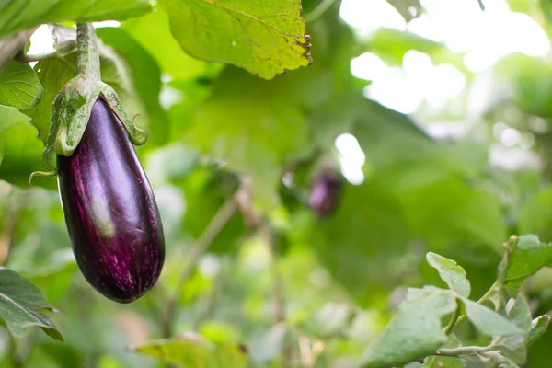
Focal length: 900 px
width of the green calyx located at 82,104?
A) 0.040 m
B) 0.069 m
B
Before I pick it up, is the eggplant located at 110,211 wider than 0.029 m?
A) Yes
B) No
A
0.03 m wide hole, the plant stem located at 195,259 pass or not
A) Yes
B) No
A
I'm wondering how far the green calyx located at 82,104 is from the eggplant located at 110,211.
A) 0.143 m
B) 0.079 m
C) 0.044 m
D) 0.024 m
B
